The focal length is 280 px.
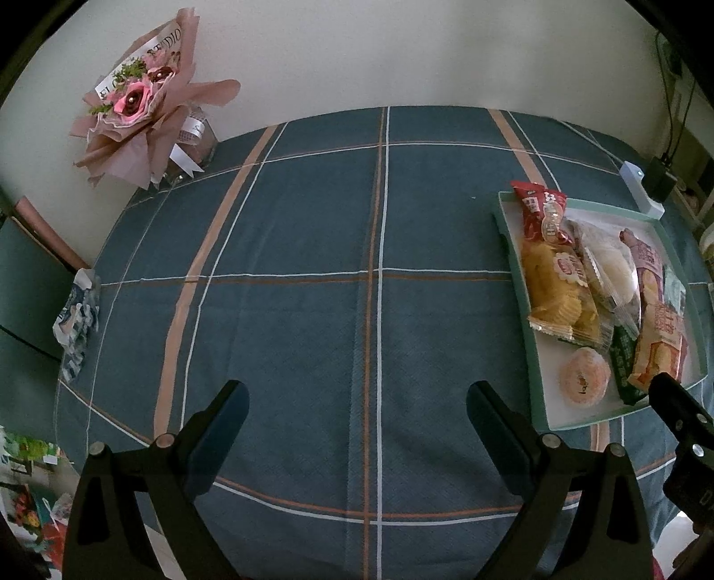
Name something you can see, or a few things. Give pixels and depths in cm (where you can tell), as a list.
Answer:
- crumpled wrapper (78, 312)
- pink flower bouquet (143, 107)
- tray (507, 232): 22.3 cm

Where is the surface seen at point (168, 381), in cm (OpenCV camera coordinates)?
(-20.5, 8.2, 24.3)

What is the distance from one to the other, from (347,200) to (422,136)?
176 millimetres

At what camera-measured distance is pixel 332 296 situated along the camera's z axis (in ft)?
0.826

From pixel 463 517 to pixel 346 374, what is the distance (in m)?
0.152

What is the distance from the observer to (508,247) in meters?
0.223

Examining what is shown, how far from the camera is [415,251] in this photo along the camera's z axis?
25.8cm

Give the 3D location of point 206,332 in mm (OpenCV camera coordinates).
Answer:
(-158, 27, 261)

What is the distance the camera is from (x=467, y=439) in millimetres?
177

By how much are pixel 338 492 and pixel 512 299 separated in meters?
0.219

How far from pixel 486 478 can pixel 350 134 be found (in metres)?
0.476

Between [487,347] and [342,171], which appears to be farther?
[342,171]

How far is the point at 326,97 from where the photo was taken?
408mm

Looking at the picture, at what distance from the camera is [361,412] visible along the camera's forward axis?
20.2cm

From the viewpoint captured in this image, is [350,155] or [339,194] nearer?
[339,194]

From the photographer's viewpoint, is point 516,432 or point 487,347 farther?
point 487,347

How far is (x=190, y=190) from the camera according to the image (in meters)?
0.410

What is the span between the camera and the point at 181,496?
1.75 inches
